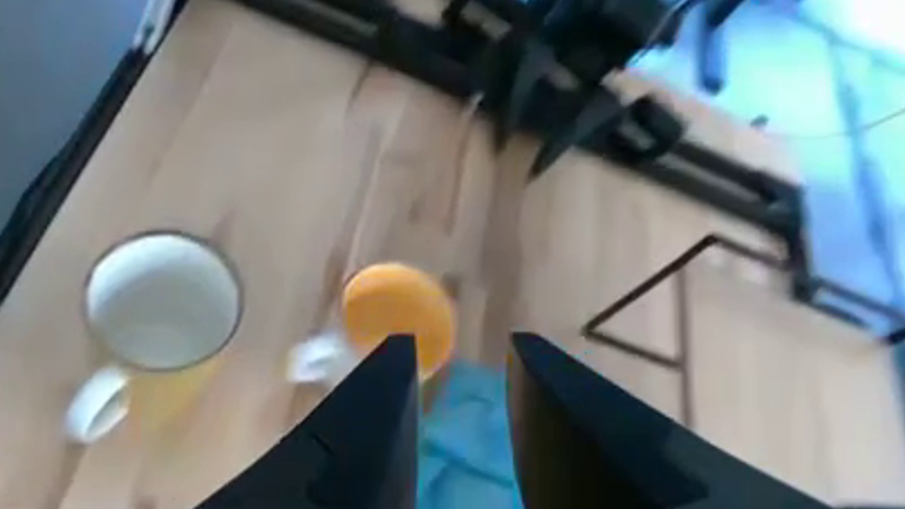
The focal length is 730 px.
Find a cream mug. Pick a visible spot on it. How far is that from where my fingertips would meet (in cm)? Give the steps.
Where the fingertips would meet: at (470, 365), depth ≈ 10.9 cm
Cream mug: at (160, 290), depth ≈ 45.5 cm
Ahead = object depth - fingertip depth = 45.5 - 10.9 = 34.6 cm
Right of the fingertips ≈ -16.0 cm
Down from the fingertips ≈ 1.2 cm
Straight-line distance = √(ahead² + right² + down²) = √(34.6² + (-16.0)² + 1.2²) = 38.1 cm
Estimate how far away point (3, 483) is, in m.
0.458
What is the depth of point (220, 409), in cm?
53.3
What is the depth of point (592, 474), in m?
0.072
